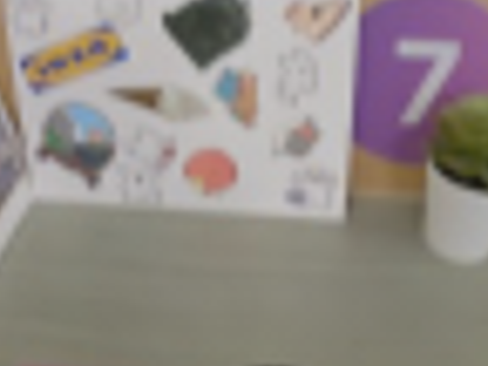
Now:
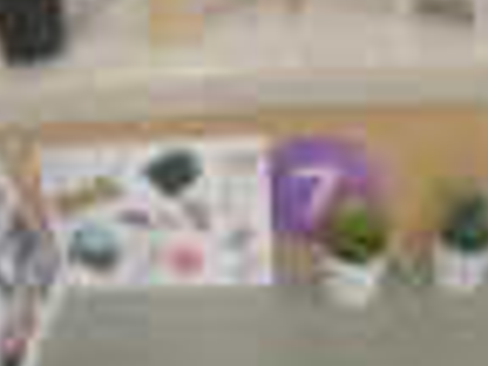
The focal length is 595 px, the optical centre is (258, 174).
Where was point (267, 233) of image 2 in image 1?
[343, 137]
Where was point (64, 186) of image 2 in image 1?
[42, 40]
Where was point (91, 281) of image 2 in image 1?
[70, 191]
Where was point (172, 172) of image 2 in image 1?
[209, 26]
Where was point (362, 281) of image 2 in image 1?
[483, 223]
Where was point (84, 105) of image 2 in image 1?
out of view
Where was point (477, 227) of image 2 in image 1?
out of view
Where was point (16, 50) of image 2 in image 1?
out of view
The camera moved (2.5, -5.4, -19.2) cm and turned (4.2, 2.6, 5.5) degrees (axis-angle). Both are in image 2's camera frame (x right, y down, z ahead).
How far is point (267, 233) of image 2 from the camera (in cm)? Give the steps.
Match in image 1: (343, 137)
Lens distortion: small
Without the rotation = (343, 137) rotated by (-4.2, -2.6, -5.5) degrees = (314, 174)
Disparity in y = 174 - 233 = -59 px
Pixels from centre = 174 - 174 = 0 px
Depth = (focal length * move down - pixels from centre * move ahead) / disparity = (595 * (-5.4) - 0 * (-19.2)) / (-59) = (-3213 - 0) / (-59) = -3213 / (-59) = 54.5 cm
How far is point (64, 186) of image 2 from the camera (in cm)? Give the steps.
Match in image 1: (42, 40)
Lens distortion: too large to triangulate
Depth ~ 53.4 cm
